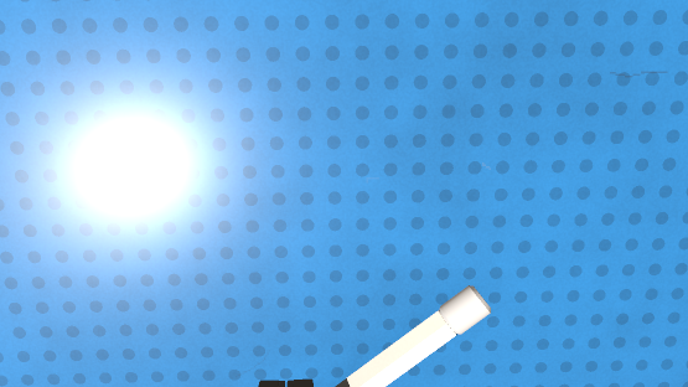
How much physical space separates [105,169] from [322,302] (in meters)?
0.078

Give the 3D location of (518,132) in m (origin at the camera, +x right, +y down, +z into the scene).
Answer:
(0.053, -0.018, 0.140)

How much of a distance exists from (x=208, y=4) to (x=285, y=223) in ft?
0.221

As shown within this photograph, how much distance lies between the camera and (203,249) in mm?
144

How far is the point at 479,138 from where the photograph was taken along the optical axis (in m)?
0.140

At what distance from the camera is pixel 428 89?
0.136 meters

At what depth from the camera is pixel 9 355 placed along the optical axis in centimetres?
14.9

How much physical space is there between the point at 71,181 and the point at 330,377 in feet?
0.339

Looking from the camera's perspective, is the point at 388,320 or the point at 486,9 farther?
the point at 388,320

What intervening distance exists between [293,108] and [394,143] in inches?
1.26

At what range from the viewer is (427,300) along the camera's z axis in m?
0.151

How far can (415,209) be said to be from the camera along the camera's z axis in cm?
14.4

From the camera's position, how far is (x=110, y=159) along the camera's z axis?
0.447 ft

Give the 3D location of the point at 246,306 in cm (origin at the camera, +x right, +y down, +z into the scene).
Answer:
(-3.2, 3.7, 14.9)

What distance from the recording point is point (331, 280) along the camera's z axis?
14.8 centimetres

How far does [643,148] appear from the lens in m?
0.142

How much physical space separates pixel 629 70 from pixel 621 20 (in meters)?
0.014

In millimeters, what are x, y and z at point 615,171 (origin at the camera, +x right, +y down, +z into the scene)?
(83, -7, 144)

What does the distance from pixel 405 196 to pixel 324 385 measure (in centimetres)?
7.0
